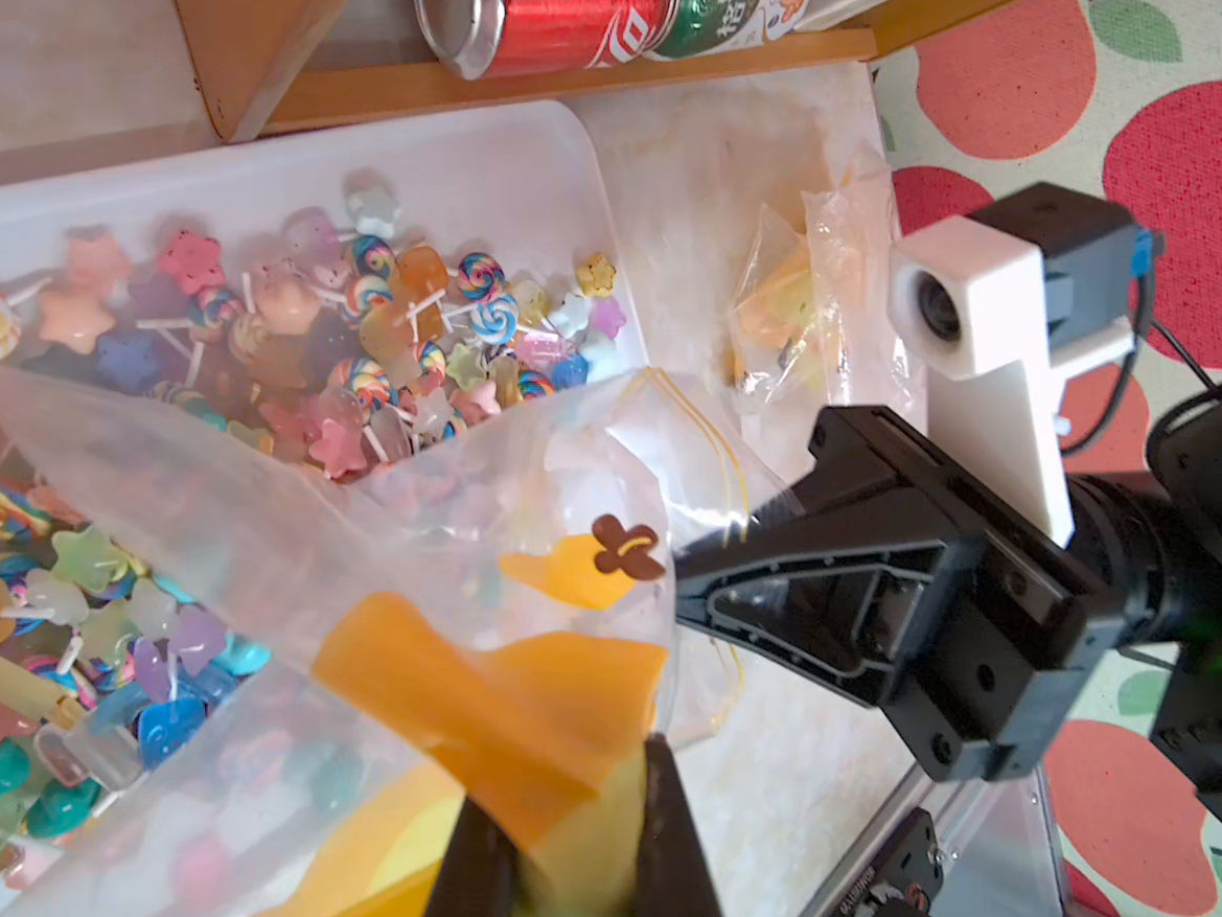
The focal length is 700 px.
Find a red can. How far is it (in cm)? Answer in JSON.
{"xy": [514, 17], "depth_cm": 28.8}
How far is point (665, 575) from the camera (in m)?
0.205
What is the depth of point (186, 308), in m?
0.280
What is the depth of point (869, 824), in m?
0.545
